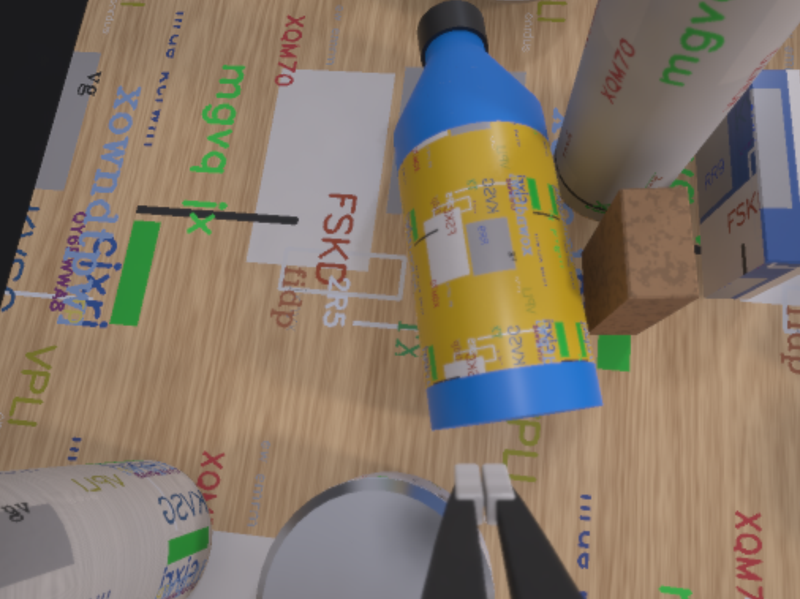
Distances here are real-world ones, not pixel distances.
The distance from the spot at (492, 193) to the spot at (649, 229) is 5.3 centimetres.
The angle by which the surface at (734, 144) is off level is 90°.
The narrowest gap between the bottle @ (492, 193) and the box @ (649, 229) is 0.8 centimetres.
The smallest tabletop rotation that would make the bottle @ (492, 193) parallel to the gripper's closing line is 82°.
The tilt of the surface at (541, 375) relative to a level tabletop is 14°.
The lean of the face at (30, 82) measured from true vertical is 0°.
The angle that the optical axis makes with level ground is 72°.
